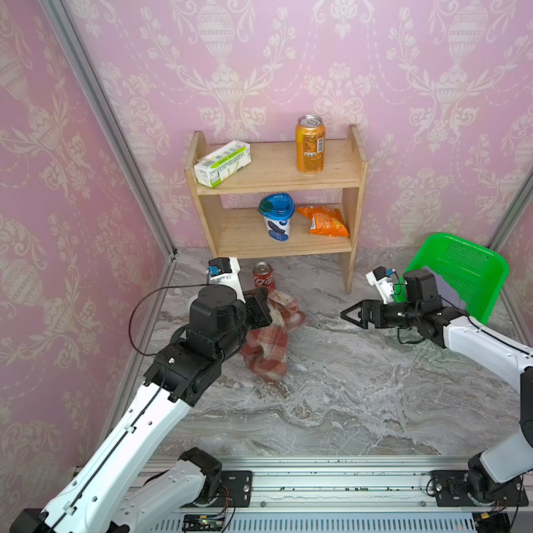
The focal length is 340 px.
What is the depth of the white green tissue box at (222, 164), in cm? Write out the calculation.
Endpoints: (195, 180), (250, 147)
Real size: about 15.3 cm
Size in the image = sqrt((250 - 195)^2 + (180 - 147)^2) = 64 px
Depth = focal length * real size / size in the image = 340 * 15.3 / 64 = 81.3 cm
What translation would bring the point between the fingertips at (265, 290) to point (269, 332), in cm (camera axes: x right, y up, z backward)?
0.3, -9.4, -3.7
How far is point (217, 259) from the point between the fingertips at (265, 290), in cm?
14.8
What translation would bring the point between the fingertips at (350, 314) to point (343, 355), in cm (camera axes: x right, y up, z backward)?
-0.7, -12.9, -11.3
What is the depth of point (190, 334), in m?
0.51
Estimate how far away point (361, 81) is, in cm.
82.3
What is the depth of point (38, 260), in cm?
67.8
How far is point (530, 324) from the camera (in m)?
1.07
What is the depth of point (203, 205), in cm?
79.2
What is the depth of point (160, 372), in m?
0.47
